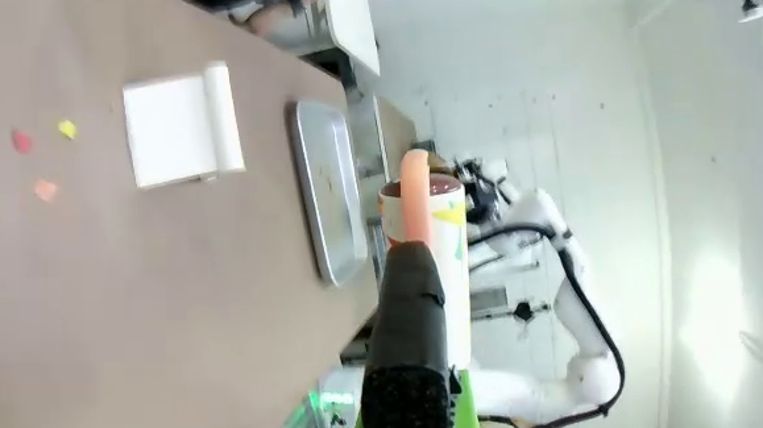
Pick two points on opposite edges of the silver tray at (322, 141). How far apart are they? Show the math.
True size ≈ 38.1 cm
Opposite edges: (314, 101), (346, 280)
Apparent size = √((346 - 314)² + (280 - 101)²) = 182 px
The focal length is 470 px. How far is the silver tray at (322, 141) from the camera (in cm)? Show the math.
Depth = focal length · true size / apparent size = 470 · 38.1 / 182 = 98.4 cm
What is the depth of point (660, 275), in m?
3.544
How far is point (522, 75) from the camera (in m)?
3.535
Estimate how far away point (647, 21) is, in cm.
283.4
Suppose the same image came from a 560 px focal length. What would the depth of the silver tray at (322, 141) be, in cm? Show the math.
Depth = focal length · true size / apparent size = 560 · 38.1 / 182 = 117.2 cm
